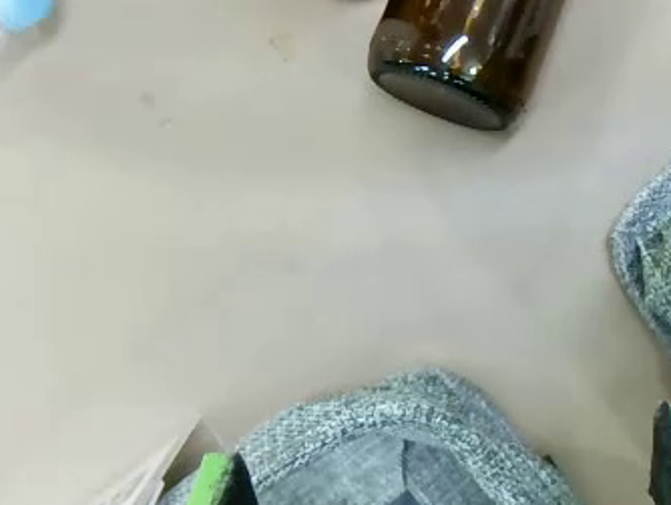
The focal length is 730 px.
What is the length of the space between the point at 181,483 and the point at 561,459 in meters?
0.13

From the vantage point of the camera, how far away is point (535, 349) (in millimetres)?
242

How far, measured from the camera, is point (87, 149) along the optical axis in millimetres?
298

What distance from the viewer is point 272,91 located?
27.7cm

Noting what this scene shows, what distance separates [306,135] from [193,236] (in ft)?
0.19

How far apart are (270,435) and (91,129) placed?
0.541 feet

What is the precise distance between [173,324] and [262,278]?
1.62 inches

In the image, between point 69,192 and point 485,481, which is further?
point 69,192

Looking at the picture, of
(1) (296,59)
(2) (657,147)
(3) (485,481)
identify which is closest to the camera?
(3) (485,481)

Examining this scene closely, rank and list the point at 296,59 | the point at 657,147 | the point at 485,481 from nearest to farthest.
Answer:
1. the point at 485,481
2. the point at 657,147
3. the point at 296,59

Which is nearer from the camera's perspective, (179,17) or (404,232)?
(404,232)

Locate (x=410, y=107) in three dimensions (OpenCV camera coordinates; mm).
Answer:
(27, -53, 262)

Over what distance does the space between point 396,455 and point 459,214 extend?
86 mm

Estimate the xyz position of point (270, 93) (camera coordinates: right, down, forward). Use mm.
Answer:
(-26, -61, 277)

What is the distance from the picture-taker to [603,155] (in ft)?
0.79

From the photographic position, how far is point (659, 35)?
0.786 feet

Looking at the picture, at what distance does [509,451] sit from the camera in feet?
0.57

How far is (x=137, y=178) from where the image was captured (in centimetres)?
29.0

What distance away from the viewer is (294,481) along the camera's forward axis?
25.2 cm

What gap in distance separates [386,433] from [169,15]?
0.20 m

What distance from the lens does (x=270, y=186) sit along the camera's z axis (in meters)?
0.27

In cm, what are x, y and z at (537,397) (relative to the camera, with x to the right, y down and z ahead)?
(6.9, 5.0, 24.0)

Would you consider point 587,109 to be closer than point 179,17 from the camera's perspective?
Yes
